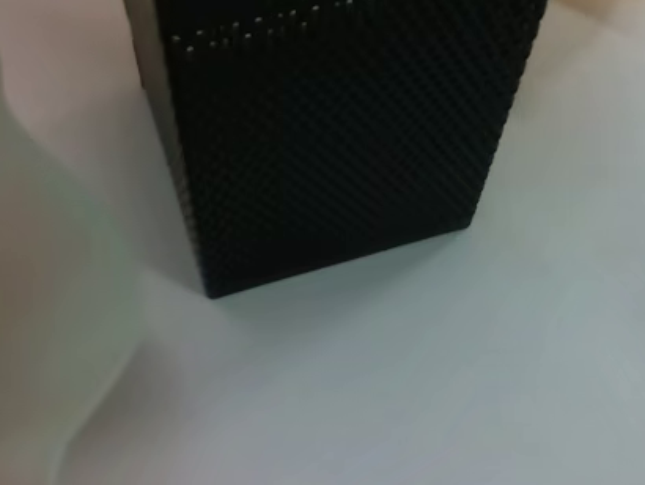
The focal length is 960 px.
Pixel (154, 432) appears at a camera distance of 22.2 cm.
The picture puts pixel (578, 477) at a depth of 22.0 cm.
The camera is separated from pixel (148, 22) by 16.8 cm.
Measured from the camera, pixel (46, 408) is 16.9 cm away.
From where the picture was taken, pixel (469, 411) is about 22.7 cm away.
